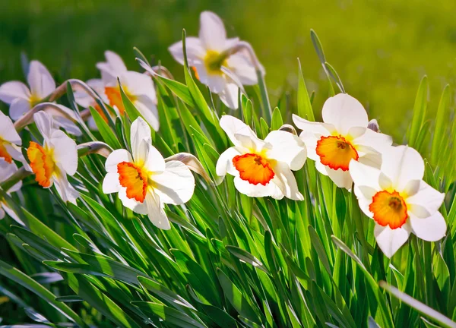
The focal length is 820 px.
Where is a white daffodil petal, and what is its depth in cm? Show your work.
Location: (344, 113)
Edge pixels: (323, 105), (368, 121)
Size in pixels = sqrt((368 - 323)^2 + (121 - 105)^2) = 48 px
True size: about 3.1 cm
Distance = focal length * true size / size in pixels = 820 * 3.1 / 48 = 53.0 cm
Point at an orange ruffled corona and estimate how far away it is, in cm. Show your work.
Location: (40, 164)
Edge pixels: (33, 141), (48, 186)
Size in pixels = sqrt((48 - 33)^2 + (186 - 141)^2) = 47 px
True size: about 3.4 cm
Distance = focal length * true size / size in pixels = 820 * 3.4 / 47 = 59.3 cm
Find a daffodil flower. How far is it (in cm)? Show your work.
Location: (398, 199)
Edge pixels: (382, 152), (427, 241)
Size in pixels = sqrt((427 - 382)^2 + (241 - 152)^2) = 100 px
True size: about 6.1 cm
Distance = focal length * true size / size in pixels = 820 * 6.1 / 100 = 50.0 cm
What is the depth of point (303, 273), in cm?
54.3
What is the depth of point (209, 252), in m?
0.599
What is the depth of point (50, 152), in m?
0.586
